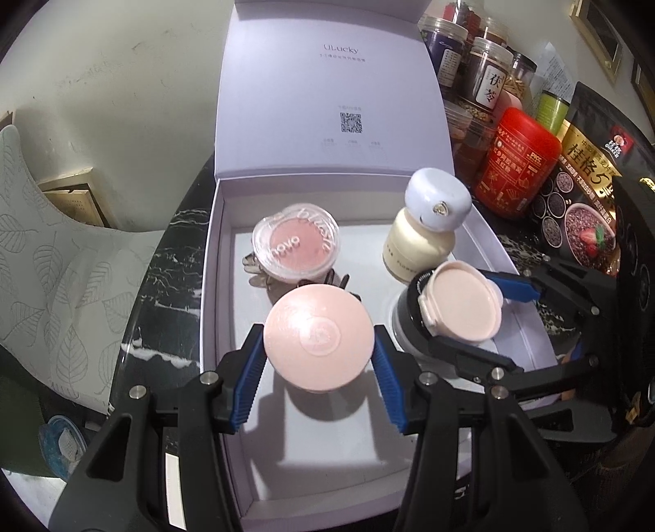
Query: distance from the lilac cap at (x=426, y=225) to the round pink compact at (x=318, y=340)? No need to be exact.
Result: Roughly 11 cm
Query: nearer the camera? the lilac cap at (x=426, y=225) or the round pink compact at (x=318, y=340)
Result: The round pink compact
Query: Please work out how wide the round pink compact at (x=318, y=340) is. No need to be exact.
Result: Roughly 5 cm
